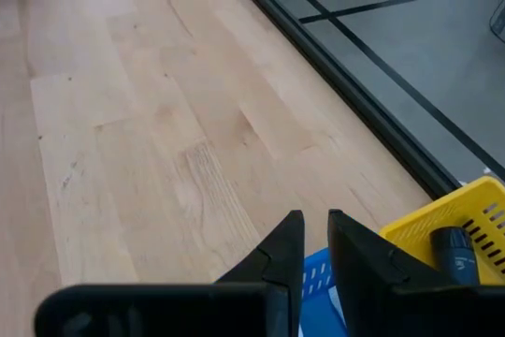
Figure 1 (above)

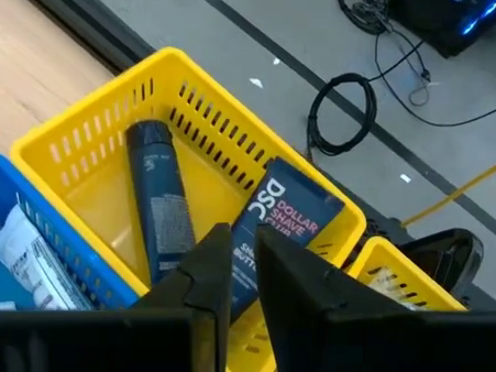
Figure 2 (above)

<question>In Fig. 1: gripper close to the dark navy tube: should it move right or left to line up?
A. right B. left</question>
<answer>A</answer>
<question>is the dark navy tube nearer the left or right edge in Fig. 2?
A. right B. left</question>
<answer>B</answer>
